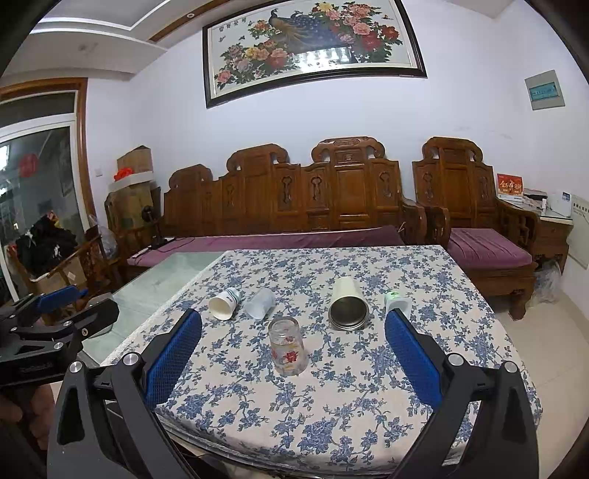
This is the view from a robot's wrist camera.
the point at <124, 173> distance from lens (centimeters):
171.8
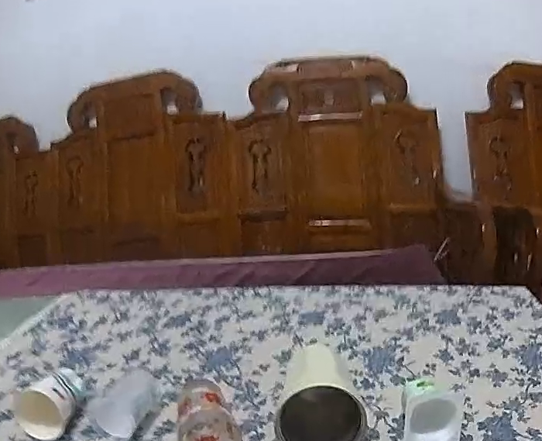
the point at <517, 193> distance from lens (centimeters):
145.5
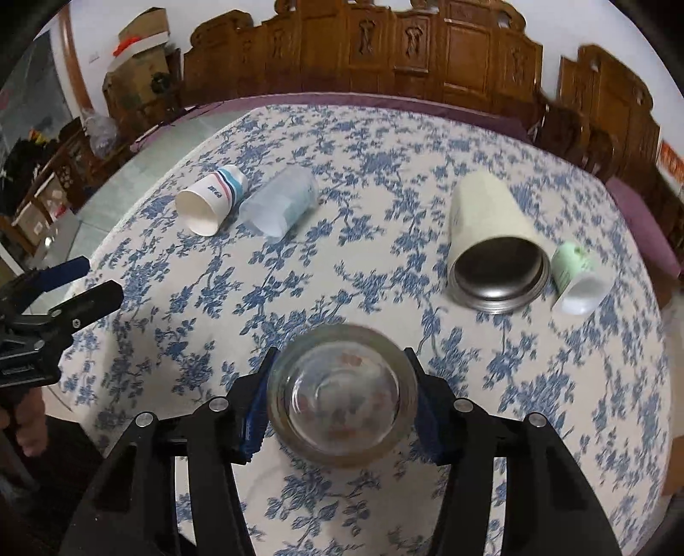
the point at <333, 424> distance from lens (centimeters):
7.6
